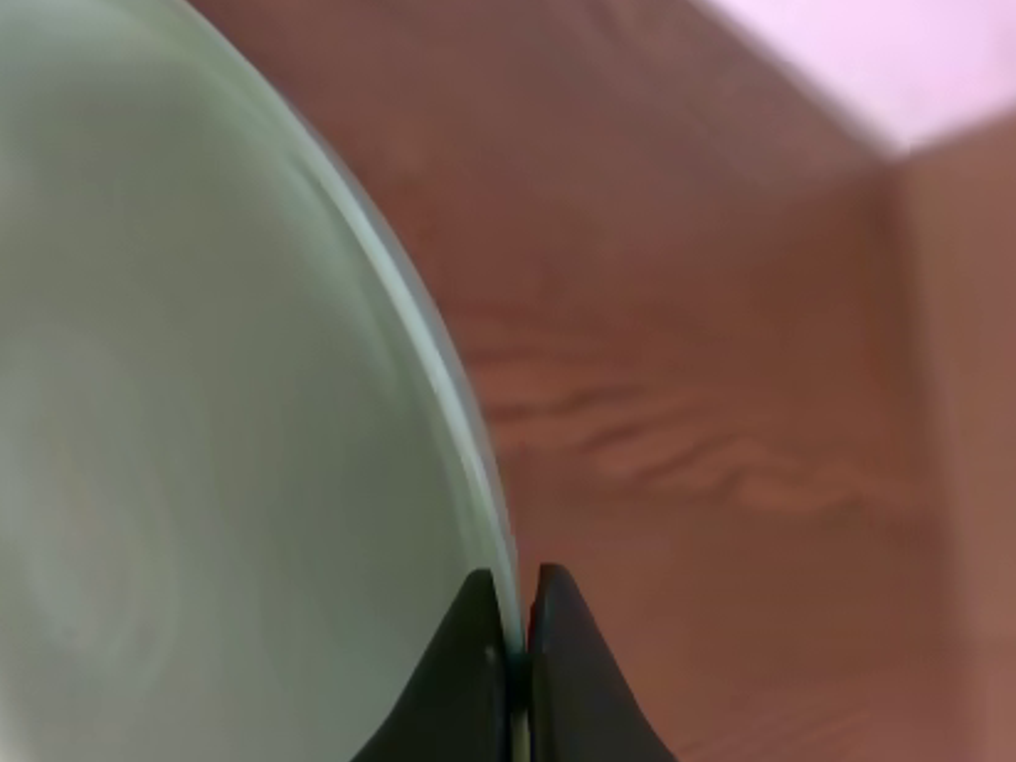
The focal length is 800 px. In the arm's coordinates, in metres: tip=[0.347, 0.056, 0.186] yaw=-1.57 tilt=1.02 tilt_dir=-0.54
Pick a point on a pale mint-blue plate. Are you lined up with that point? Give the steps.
Pale mint-blue plate: pixel (50, 398)
Going straight down, the gripper lands at: (314, 646)
Offset right in the image ≈ -0.041 m
Offset up in the image ≈ 0.041 m
Image right, in the arm's axes = (cos(yaw), sin(yaw)) = (cos(-1.57), sin(-1.57)) = (0.001, -1.000)
Image up, in the arm's axes = (-sin(yaw), cos(yaw)) = (1.000, 0.001)
Move = offset right · image right + offset up · image up = -0.041 · (0.001, -1.000) + 0.041 · (1.000, 0.001) = (0.041, 0.041) m
New position = tip + move = (0.347, 0.056) + (0.041, 0.041) = (0.388, 0.097) m
Length of the move = √(0.041² + 0.041²) = 0.058 m
Lined up (within 0.02 m)? 0.058 ≥ 0.02, so no
